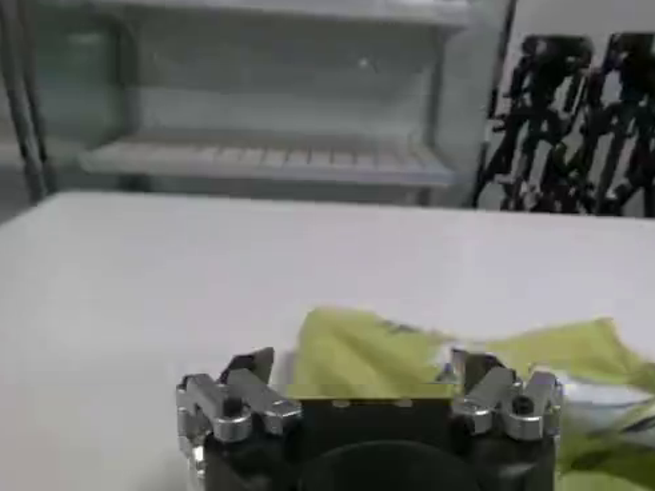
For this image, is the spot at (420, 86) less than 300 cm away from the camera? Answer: Yes.
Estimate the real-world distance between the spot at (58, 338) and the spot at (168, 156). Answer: 81.7 cm.
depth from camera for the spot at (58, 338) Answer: 34.3 cm.
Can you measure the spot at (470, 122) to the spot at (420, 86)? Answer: 39.2 cm.
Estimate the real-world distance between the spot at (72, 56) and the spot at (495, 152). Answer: 119.6 cm.
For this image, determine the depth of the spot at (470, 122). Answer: 103.6 cm.
